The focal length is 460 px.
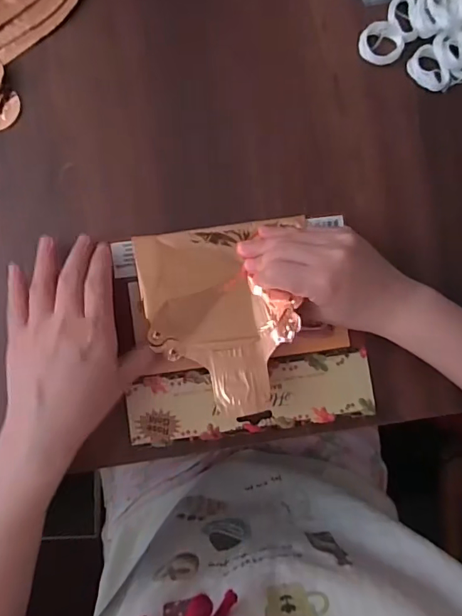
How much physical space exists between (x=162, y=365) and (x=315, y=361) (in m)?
0.120

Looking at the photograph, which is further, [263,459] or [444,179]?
[263,459]

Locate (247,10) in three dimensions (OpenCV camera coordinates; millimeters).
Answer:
(13, -244, 371)

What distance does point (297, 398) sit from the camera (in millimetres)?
361

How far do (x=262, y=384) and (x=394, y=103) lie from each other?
0.255m

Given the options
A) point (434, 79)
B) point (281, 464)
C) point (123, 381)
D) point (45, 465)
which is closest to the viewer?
point (45, 465)

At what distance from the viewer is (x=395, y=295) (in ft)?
1.057

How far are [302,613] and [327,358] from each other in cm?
17.2

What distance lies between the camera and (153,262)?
0.348 metres

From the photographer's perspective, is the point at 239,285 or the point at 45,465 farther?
the point at 239,285

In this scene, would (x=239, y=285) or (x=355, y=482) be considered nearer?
(x=239, y=285)

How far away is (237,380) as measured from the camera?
0.332 meters

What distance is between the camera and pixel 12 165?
1.162 feet

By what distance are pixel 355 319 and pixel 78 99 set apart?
10.85 inches

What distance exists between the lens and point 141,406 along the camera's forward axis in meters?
0.355

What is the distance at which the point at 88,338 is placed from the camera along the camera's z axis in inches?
11.73

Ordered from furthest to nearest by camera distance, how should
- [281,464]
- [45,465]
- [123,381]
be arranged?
[281,464] → [123,381] → [45,465]

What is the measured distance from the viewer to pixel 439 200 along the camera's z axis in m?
0.379

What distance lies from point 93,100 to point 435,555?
1.405 ft

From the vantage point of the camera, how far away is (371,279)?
0.320 meters

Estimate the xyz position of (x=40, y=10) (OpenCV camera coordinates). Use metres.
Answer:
(-0.152, -0.237, 0.360)

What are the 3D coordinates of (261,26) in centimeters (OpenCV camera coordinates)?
(2.5, -23.2, 37.2)

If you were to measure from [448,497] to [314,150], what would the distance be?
0.614m
